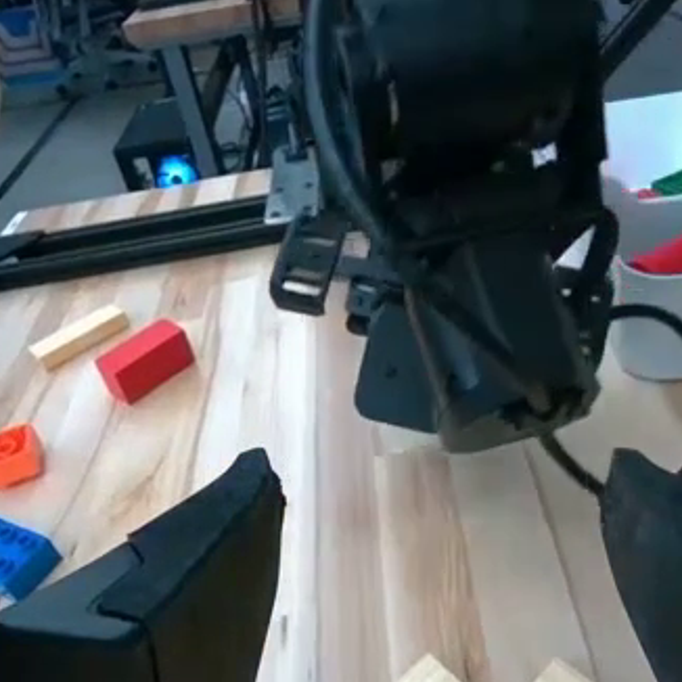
Q: the depth at the red block near (153, 354)? Answer in millimetres. Just the number.
A: 487
Q: longest dimension the red block near (153, 354)
Answer in millimetres. Just the number.
A: 65
Q: Before I do anything, I need to know how wide the red block near (153, 354) is. Answer in millimetres. Just the number.
A: 38
